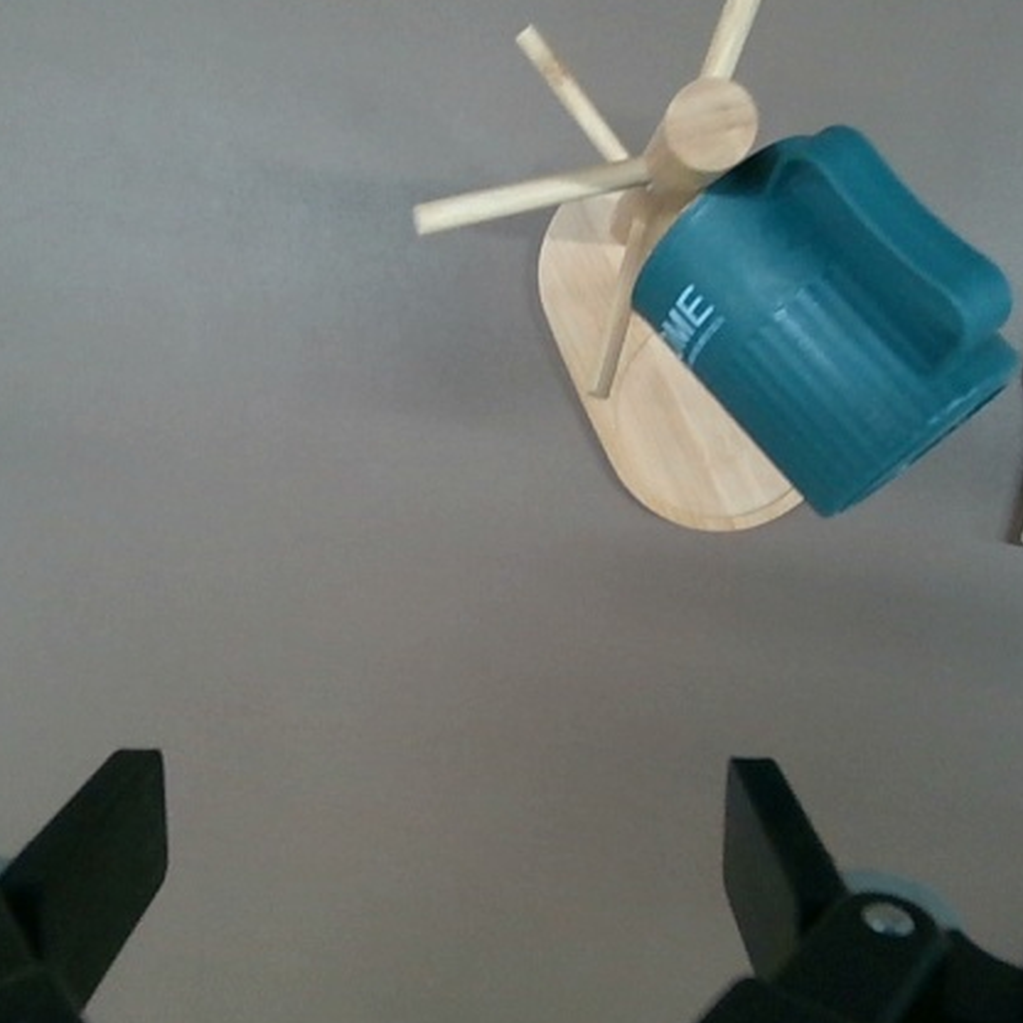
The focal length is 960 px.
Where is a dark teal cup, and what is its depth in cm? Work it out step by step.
Pixel: (812, 293)
Edge pixels: (724, 404), (935, 217)
Size in pixels = √((935 - 724)² + (404 - 217)²) = 282 px
Physical size ≈ 8.6 cm
Distance from the camera = focal length × physical size / size in pixels = 960 × 8.6 / 282 = 29.3 cm
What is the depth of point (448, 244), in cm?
54.7
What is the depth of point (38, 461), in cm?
57.6
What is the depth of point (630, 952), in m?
0.600
